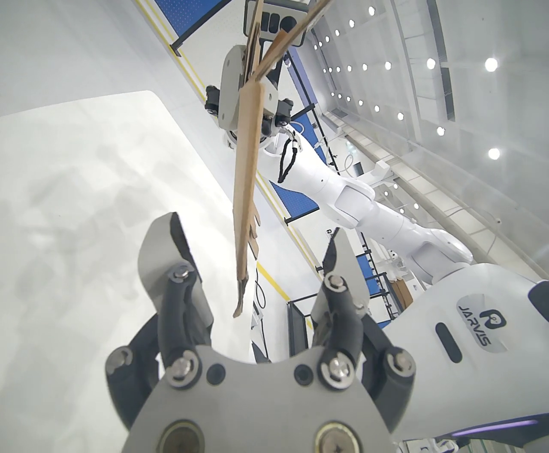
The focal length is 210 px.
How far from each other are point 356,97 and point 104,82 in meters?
6.373

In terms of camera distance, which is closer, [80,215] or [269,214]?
[80,215]

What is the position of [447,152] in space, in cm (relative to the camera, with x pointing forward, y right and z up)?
(382.6, 365.0, 153.8)

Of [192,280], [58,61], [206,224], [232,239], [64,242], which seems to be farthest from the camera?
[58,61]

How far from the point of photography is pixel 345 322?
7.4cm

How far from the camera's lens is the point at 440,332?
0.350m

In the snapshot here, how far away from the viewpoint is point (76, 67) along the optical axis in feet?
3.421

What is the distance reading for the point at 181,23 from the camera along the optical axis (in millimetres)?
2196

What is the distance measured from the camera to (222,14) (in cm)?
212.8

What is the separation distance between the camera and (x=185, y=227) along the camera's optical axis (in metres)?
0.456

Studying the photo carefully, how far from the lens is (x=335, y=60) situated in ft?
17.710

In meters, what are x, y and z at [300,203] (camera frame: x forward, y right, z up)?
(3.496, 0.639, 0.443)

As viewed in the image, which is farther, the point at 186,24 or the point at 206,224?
the point at 186,24

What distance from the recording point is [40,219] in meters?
0.222

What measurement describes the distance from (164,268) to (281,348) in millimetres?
2081

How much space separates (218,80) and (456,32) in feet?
11.352

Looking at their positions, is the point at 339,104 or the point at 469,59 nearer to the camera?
the point at 469,59

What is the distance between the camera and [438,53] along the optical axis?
2994 mm

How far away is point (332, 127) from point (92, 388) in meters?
7.012

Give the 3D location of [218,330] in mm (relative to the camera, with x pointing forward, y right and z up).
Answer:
(429, -93, -212)

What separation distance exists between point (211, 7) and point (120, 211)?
302.7 centimetres

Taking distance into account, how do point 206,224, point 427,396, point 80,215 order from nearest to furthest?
point 80,215, point 427,396, point 206,224

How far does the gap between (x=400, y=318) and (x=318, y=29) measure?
23.458ft
